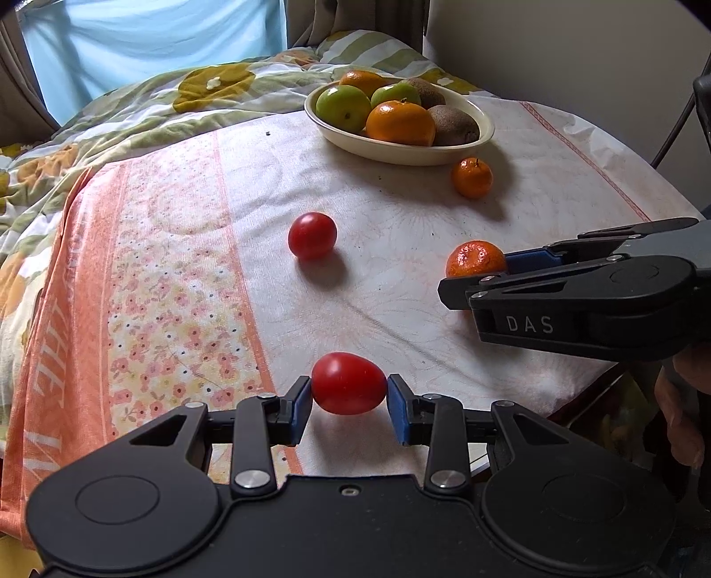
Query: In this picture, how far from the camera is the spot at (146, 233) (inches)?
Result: Estimated at 9.4in.
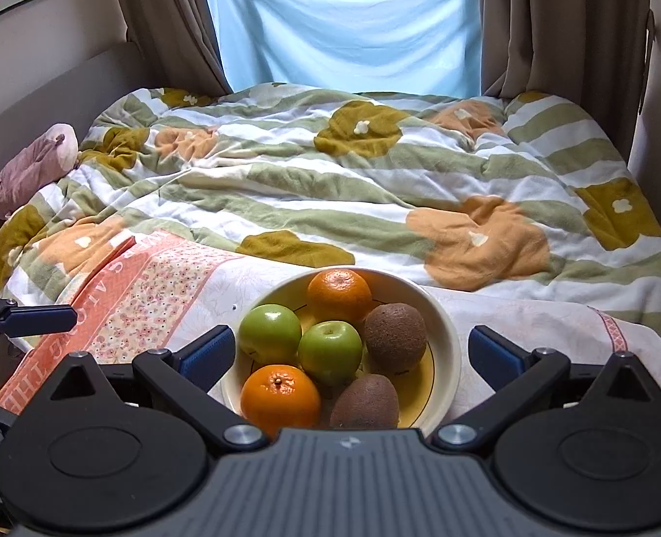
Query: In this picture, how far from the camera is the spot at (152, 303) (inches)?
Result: Estimated at 16.3in.
